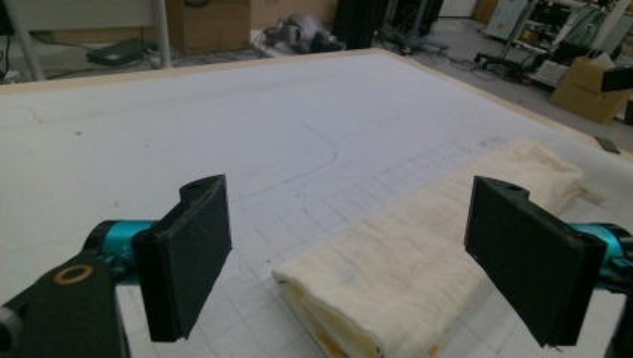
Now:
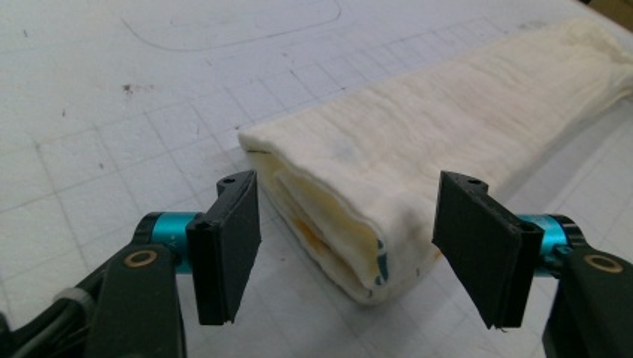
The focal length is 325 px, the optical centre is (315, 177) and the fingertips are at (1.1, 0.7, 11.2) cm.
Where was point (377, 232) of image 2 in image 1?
[375, 341]
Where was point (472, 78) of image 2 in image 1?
[440, 205]
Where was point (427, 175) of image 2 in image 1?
[413, 289]
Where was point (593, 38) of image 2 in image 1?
[535, 154]
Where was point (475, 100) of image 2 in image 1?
[444, 223]
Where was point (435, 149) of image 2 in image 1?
[417, 268]
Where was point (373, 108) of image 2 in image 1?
[368, 239]
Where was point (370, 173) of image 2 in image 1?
[370, 292]
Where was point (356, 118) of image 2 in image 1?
[355, 249]
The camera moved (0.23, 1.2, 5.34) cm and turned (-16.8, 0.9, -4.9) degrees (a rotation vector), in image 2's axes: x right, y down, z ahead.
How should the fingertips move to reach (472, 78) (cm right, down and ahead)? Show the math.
Match in image 1: (440, 205)
Lens distortion: small
With the camera's turn undone = (440, 205) rotated by (16.8, -0.9, 4.9) degrees = (437, 119)
Shift in y = 119 - 78 = 41 px
Pixels from centre = 119 - 177 = -58 px
Depth = (focal length * move down - pixels from centre * move ahead) / shift = (325 * 1.2 - (-58) * 5.34) / 41 = (390 - (-309.72)) / 41 = 699.72 / 41 = 17.1 cm
Right of the camera: about 8.4 cm
Down from the camera: about -5.3 cm
Offset = (right, down, depth) - fingertips = (8.4, -5.3, 17.1) - (1.1, 0.7, 11.2) = (7.3, -6.0, 5.9) cm
Between the fingers? no
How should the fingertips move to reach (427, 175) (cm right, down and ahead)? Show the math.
Match in image 1: (413, 289)
Lens distortion: small
With the camera's turn undone = (413, 289) rotated by (16.8, -0.9, 4.9) degrees = (397, 197)
Shift in x = 397 - 427 = -30 px
Pixels from centre = 397 - 315 = 82 px
Depth = (focal length * move right - pixels from centre * move ahead) / shift = (325 * 0.23 - 82 * 5.34) / (-30) = (74.75 - 437.88) / (-30) = -363.13 / (-30) = 12.1 cm
Right of the camera = (x - centre x) * depth / focal length = (427 - 315) * 12.1 / 325 = 4.2 cm
Down from the camera = (y - centre y) * depth / focal length = (175 - 177) * 12.1 / 325 = -0.1 cm
Offset = (right, down, depth) - fingertips = (4.2, -0.1, 12.1) - (1.1, 0.7, 11.2) = (3.1, -0.8, 0.9) cm
Between the fingers? maybe
